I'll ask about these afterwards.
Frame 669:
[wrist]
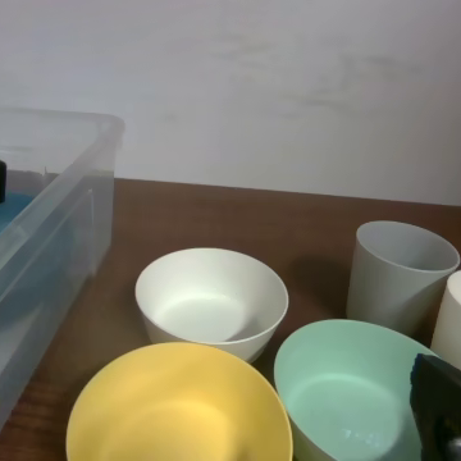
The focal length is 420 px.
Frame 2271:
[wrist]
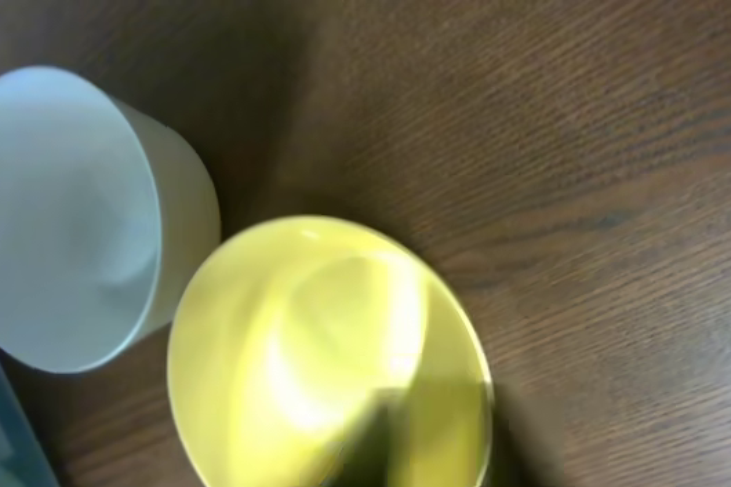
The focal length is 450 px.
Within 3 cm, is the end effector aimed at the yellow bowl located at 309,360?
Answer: Nope
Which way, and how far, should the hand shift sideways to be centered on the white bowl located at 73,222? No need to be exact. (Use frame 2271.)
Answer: I'd say 18 cm left.
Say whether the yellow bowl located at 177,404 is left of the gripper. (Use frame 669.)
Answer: Yep
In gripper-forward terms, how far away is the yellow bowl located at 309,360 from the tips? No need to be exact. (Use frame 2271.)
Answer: About 8 cm along the axis.
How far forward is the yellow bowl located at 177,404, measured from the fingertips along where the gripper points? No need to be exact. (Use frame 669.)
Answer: 13 cm along the approach axis.
